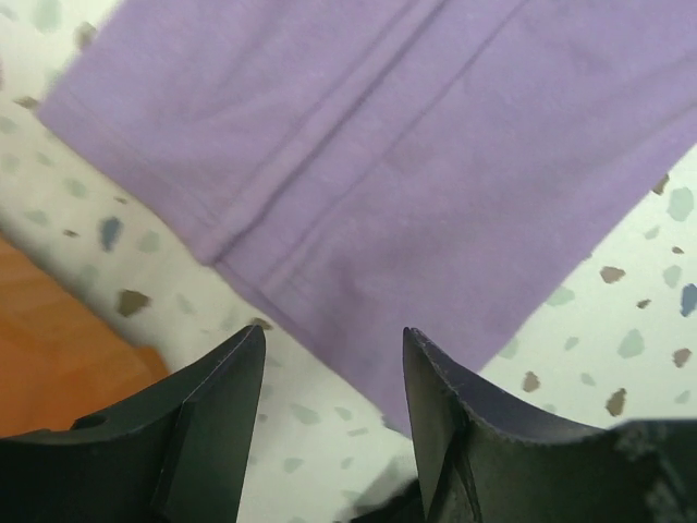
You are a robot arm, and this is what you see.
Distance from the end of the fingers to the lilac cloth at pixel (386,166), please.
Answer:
9.6 cm
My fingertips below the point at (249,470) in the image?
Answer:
no
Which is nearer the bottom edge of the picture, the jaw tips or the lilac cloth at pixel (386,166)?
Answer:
the jaw tips
